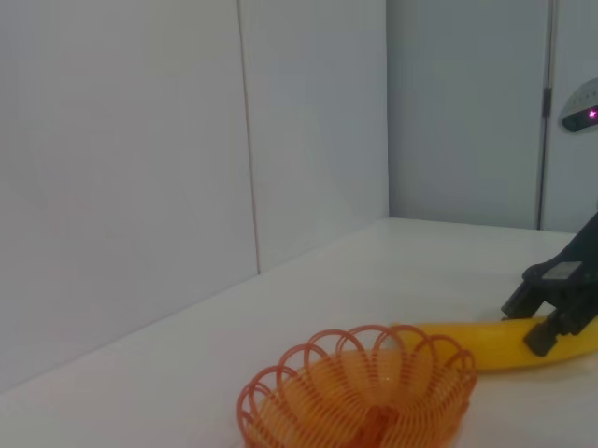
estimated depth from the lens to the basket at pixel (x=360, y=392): 39 cm
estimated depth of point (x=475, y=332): 45 cm
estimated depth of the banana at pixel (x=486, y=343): 44 cm
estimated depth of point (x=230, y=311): 60 cm
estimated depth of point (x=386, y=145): 99 cm
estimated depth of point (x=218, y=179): 64 cm
